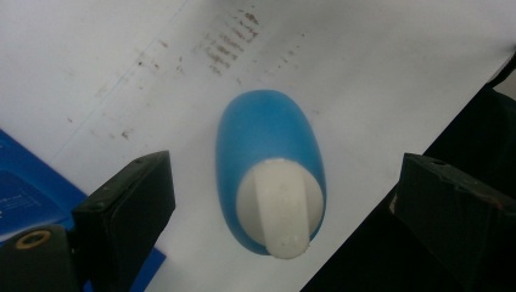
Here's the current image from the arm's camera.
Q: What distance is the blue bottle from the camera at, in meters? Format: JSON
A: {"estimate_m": 0.093}
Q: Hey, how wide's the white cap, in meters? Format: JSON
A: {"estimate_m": 0.031}
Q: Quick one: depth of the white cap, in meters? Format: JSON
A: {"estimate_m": 0.090}
